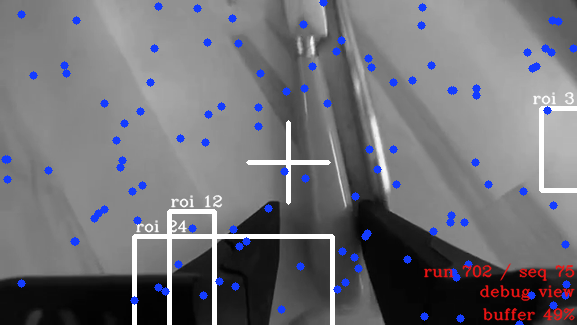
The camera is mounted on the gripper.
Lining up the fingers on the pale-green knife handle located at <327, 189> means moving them 0.002 metres to the right and 0.008 metres up.
